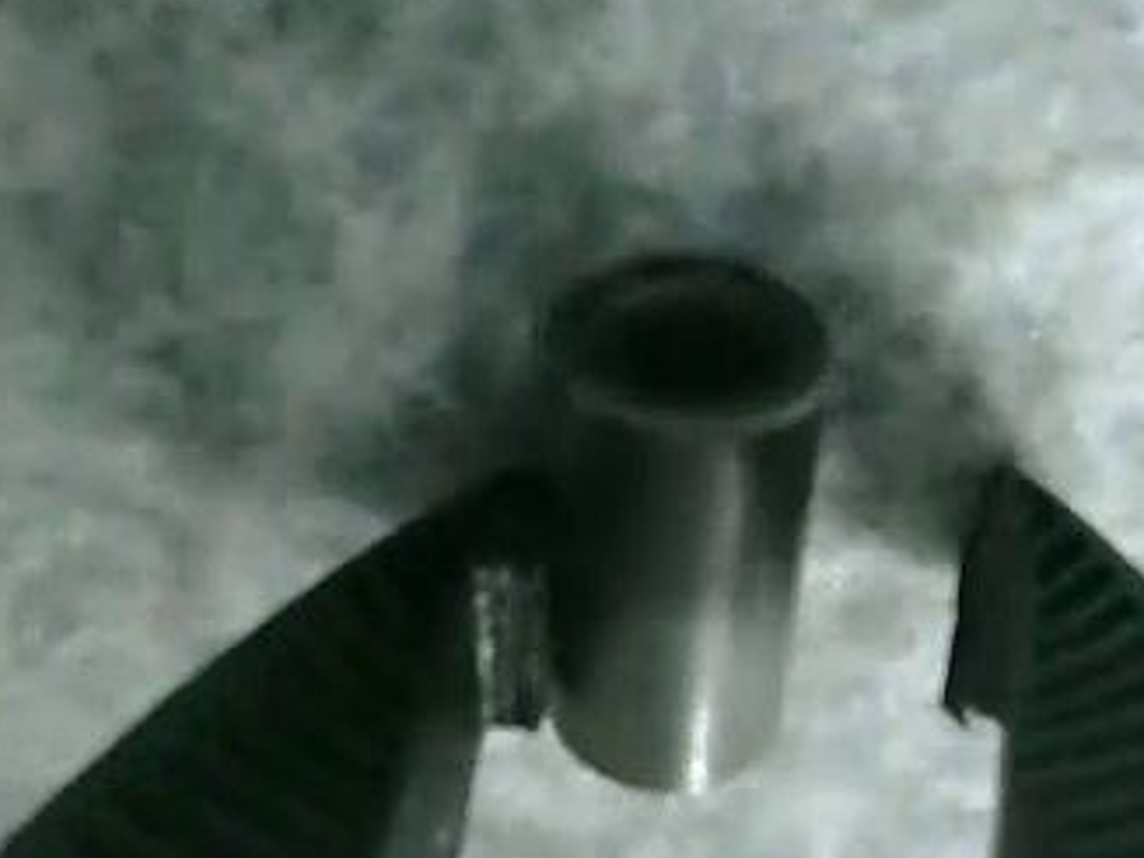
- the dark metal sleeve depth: 10 cm
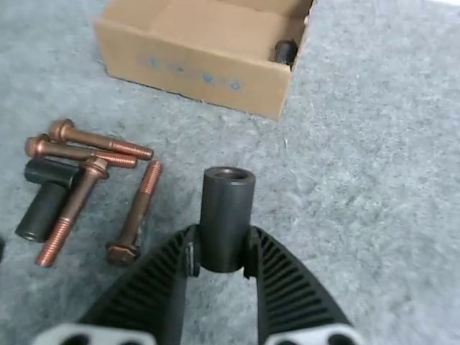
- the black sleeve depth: 11 cm
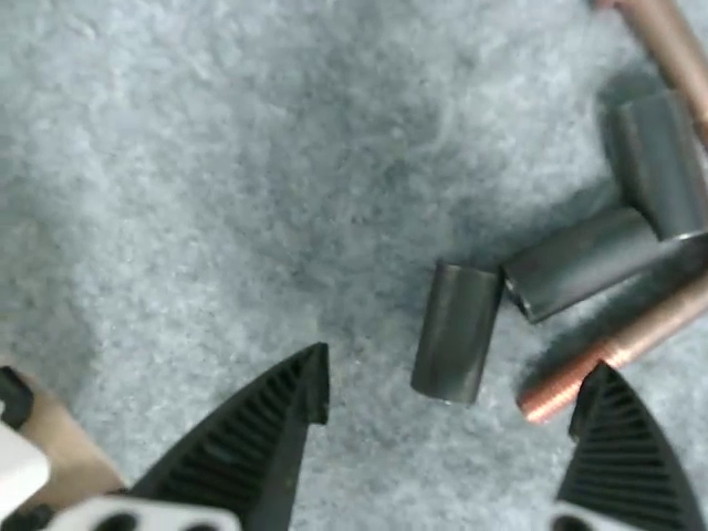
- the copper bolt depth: 12 cm
